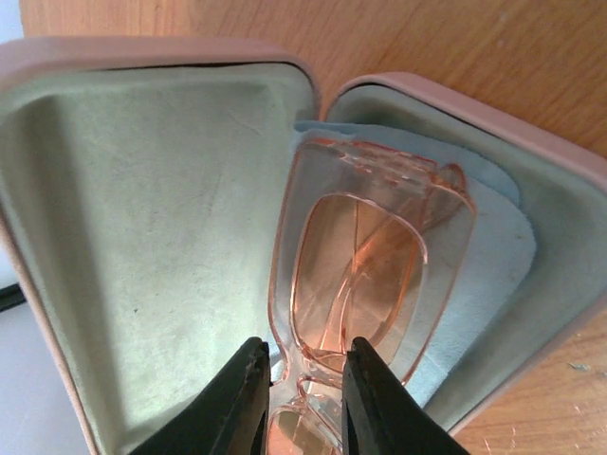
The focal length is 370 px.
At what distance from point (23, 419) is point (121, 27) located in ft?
2.100

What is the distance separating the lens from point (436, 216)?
0.087 m

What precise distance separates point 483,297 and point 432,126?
0.139 ft

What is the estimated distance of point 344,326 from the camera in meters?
0.109

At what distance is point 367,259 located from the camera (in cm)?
10.0

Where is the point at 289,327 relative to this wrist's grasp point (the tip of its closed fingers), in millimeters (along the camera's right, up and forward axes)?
(-6, 2, 17)

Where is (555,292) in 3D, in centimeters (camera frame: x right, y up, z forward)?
(5.5, -1.5, 8.0)

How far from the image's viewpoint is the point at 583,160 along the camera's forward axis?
68 mm

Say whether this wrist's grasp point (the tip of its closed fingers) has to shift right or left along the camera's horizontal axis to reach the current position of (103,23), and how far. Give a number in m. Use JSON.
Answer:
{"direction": "left", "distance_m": 0.105}

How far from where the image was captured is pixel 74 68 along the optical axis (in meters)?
0.061

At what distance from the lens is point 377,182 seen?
89 millimetres

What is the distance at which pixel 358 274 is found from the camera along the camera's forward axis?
4.06 inches

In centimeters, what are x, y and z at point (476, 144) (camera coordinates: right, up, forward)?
(3.6, 1.7, 7.7)

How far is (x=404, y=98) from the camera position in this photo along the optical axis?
81mm

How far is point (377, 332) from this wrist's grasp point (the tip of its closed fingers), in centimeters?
2.2

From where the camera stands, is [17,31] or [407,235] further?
[17,31]

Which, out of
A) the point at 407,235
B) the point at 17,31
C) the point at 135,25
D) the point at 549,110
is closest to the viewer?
the point at 549,110

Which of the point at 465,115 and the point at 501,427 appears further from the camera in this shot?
the point at 501,427

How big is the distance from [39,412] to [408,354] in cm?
68.8

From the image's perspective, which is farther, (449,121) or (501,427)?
(501,427)

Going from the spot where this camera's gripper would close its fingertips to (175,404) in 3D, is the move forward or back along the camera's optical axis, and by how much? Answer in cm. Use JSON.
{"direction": "forward", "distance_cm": 5.0}

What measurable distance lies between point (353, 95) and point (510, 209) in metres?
0.044

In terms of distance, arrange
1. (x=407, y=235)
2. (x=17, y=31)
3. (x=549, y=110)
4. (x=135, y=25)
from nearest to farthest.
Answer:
(x=549, y=110) < (x=407, y=235) < (x=135, y=25) < (x=17, y=31)

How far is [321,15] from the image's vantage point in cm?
10.0

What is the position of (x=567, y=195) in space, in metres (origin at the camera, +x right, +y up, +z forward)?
(0.051, 0.006, 0.070)

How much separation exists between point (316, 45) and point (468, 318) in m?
0.084
